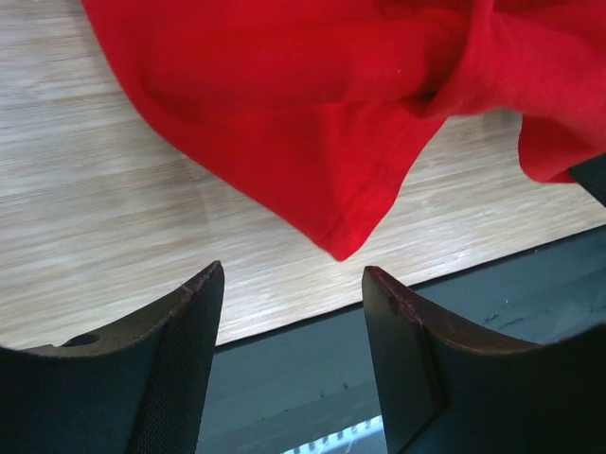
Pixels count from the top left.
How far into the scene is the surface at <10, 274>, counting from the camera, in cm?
14.0
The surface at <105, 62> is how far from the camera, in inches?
4.7
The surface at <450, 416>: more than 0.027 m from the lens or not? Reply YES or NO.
YES.
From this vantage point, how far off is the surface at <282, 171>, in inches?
6.0
